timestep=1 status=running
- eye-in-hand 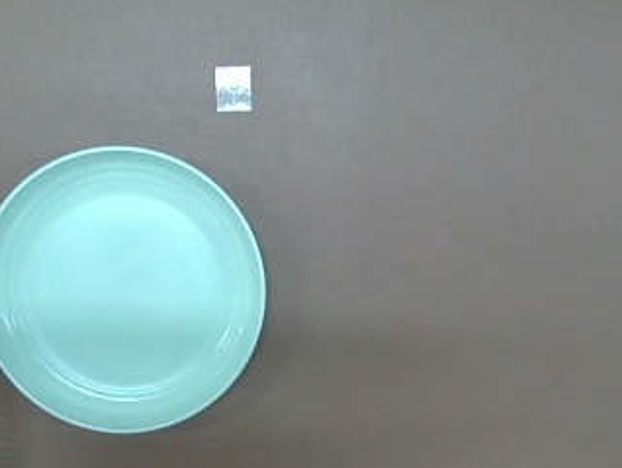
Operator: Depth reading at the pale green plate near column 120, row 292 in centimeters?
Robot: 52.5 cm
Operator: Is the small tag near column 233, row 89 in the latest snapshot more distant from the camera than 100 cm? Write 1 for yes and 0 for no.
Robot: 0
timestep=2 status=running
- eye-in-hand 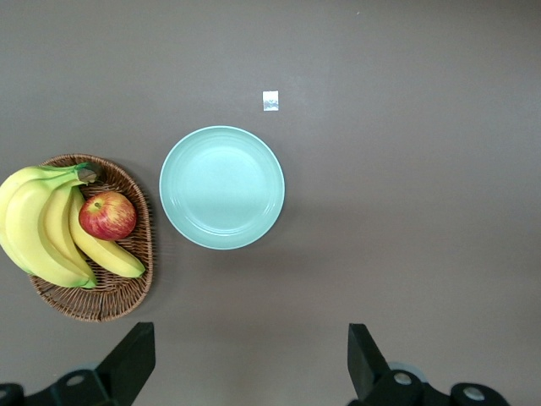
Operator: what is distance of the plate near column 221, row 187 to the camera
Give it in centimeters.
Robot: 53.6 cm
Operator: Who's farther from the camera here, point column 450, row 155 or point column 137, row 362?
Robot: point column 450, row 155
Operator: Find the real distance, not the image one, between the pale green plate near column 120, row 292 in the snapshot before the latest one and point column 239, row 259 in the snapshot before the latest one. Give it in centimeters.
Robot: 8.8 cm
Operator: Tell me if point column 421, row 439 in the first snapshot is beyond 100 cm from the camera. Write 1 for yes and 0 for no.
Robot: 0
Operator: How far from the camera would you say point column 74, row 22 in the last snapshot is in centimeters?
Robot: 49.2 cm
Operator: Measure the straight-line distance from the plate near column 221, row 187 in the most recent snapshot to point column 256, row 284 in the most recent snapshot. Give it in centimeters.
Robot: 18.2 cm
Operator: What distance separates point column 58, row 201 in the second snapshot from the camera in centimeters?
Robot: 45.9 cm
